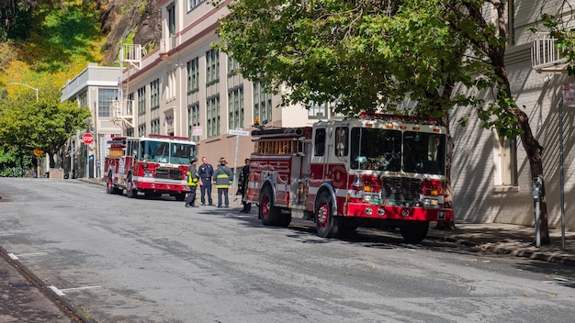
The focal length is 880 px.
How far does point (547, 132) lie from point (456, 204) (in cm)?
499

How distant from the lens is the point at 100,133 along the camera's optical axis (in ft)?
255

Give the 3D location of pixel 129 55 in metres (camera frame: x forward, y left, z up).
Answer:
(68.00, 12.18, 8.16)

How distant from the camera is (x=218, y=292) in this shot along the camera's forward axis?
11.4 metres

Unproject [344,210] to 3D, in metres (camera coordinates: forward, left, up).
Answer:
(18.64, -1.21, -1.04)

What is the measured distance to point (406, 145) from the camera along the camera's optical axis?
63.1ft

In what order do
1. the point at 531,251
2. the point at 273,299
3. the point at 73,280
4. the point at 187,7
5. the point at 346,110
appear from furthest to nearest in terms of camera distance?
the point at 187,7 > the point at 346,110 > the point at 531,251 > the point at 73,280 > the point at 273,299

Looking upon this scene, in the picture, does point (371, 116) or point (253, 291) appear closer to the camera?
point (253, 291)

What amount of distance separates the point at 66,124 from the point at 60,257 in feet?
211

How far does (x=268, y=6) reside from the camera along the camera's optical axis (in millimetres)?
20781

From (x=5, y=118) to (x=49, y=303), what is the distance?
6911cm

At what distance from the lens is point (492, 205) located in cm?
2544

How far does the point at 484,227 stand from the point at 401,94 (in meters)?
5.91

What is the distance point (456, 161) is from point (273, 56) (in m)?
9.38

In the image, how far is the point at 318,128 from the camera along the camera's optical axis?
66.5ft

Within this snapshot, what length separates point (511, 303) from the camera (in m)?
10.8

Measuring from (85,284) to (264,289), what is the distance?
8.53 feet

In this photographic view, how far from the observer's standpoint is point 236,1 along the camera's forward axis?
915 inches

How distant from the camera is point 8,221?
23.4 meters

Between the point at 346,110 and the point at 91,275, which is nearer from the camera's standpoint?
the point at 91,275

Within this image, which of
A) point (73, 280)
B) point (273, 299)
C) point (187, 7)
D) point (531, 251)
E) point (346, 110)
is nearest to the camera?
point (273, 299)

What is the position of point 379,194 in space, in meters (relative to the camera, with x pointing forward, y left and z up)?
(18.81, -1.96, -0.71)

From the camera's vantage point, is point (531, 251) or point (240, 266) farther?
point (531, 251)
